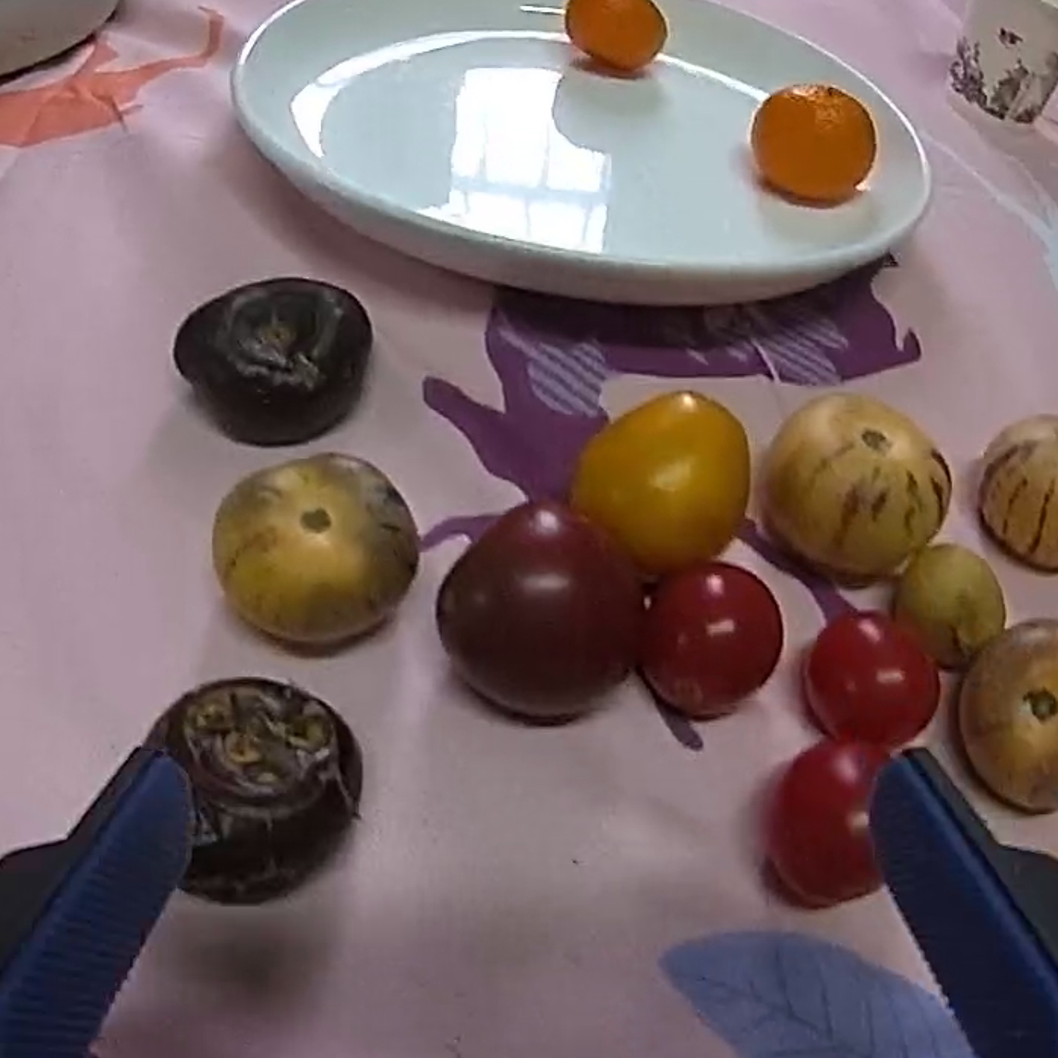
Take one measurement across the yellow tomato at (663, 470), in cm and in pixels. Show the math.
Physical span ≈ 3.5 cm
Edge pixels: (610, 423), (735, 534)
Span in pixels = √((735 − 610)² + (534 − 423)²) = 167 px
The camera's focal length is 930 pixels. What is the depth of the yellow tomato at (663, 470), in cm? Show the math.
Depth = focal length × physical span / span in pixels = 930 × 3.5 / 167 = 19.5 cm
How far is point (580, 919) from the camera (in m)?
0.159
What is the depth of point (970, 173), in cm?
37.6
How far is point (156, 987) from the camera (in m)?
0.138
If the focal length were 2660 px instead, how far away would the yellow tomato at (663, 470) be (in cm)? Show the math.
Depth = focal length × physical span / span in pixels = 2660 × 3.5 / 167 = 55.7 cm
